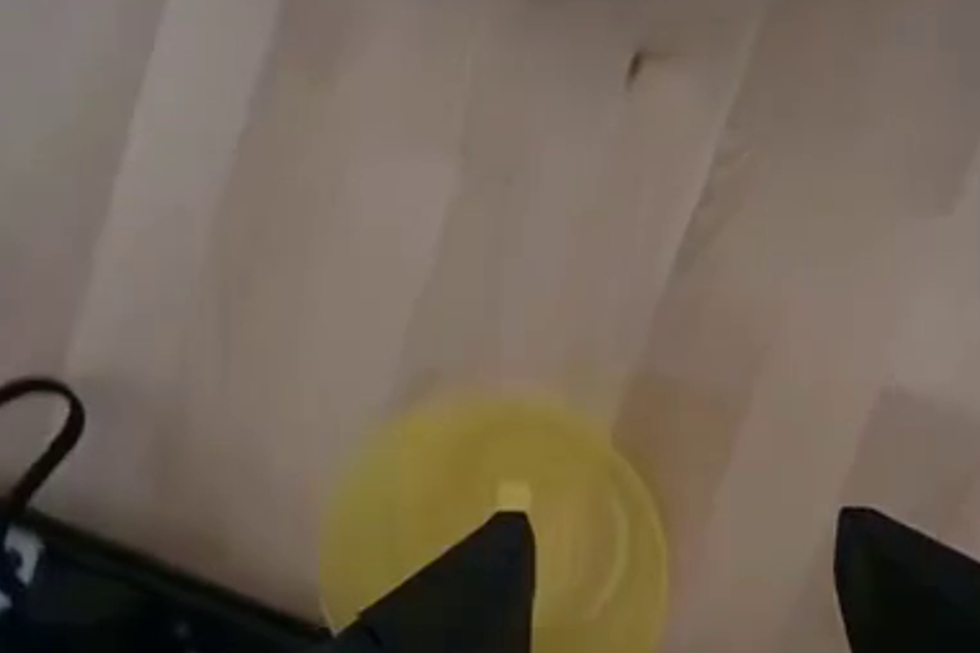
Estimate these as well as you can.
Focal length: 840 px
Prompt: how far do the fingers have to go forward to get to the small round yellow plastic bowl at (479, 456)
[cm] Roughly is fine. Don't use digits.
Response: nineteen centimetres

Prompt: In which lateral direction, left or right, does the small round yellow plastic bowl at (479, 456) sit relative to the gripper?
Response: left

